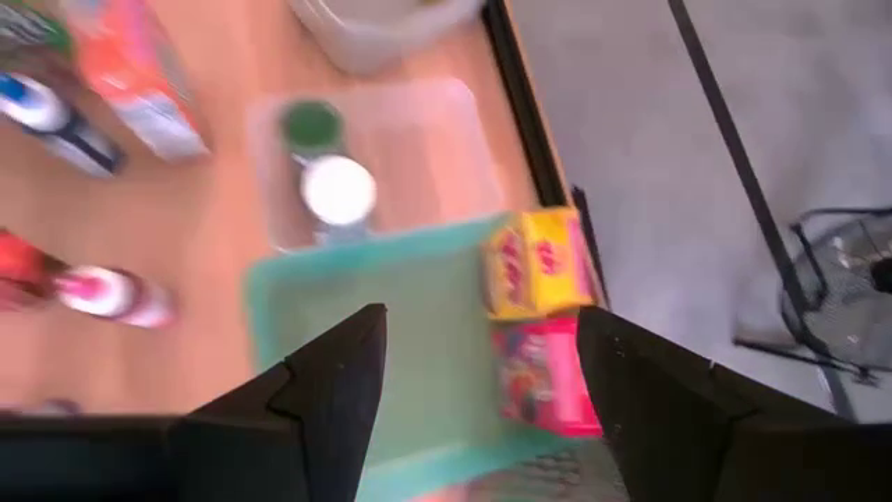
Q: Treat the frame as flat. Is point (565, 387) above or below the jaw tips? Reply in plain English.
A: Point (565, 387) appears below the jaw tips in the frame.
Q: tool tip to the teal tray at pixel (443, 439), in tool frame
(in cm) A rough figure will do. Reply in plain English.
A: About 1 cm left, 23 cm down and 21 cm forward.
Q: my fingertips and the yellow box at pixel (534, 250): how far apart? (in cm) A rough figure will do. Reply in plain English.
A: I estimate 21 cm.
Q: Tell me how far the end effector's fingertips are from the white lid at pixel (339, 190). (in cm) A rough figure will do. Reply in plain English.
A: Close to 22 cm.
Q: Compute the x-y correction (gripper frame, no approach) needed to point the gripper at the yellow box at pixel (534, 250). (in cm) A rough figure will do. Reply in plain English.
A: To center the yellow box at pixel (534, 250) on the tool axis, the gripper moves 5 cm right and 5 cm down.
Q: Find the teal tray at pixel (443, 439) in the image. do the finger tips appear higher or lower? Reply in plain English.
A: In the image, the finger tips appear higher than the teal tray at pixel (443, 439).
